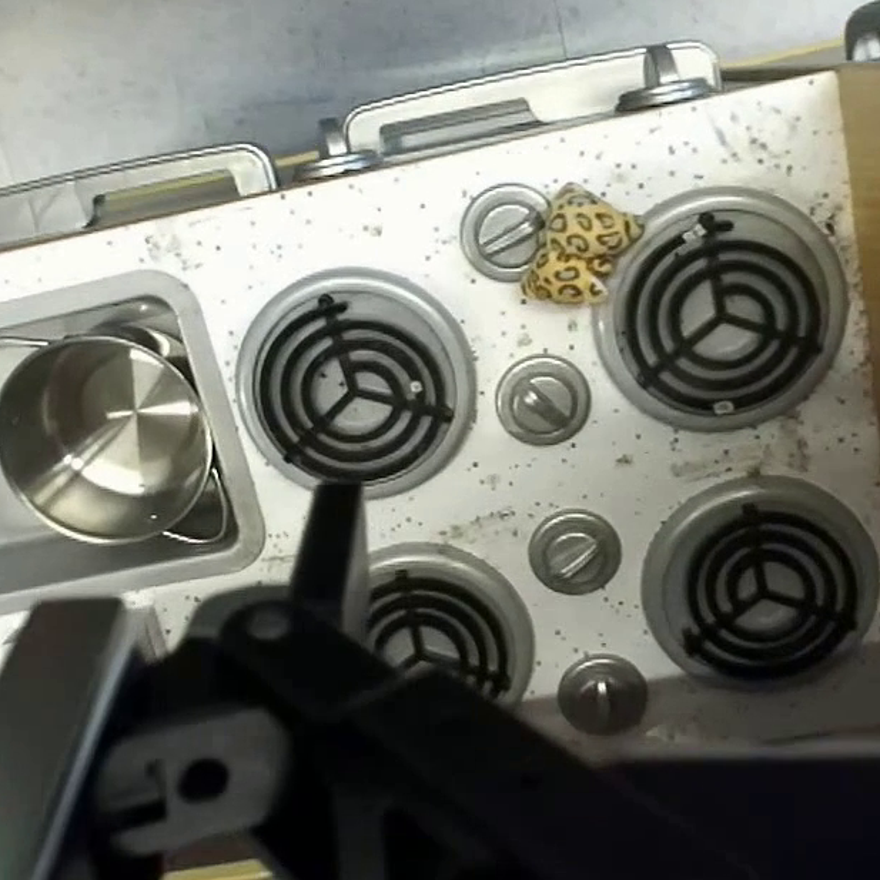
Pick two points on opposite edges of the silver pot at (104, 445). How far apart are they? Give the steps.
Physical size ~ 12.8 cm
Edge pixels: (77, 335), (122, 542)
Size in the image = sqrt((122 - 77)**2 + (542 - 335)**2) = 212 px
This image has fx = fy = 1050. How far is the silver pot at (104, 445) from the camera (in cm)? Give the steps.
Distance = focal length * physical size / size in the image = 1050 * 12.8 / 212 = 63.4 cm
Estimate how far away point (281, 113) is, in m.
1.082
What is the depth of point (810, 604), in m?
0.577
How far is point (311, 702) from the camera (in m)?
0.098
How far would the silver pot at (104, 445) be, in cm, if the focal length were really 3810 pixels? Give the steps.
Distance = focal length * physical size / size in the image = 3810 * 12.8 / 212 = 230.0 cm
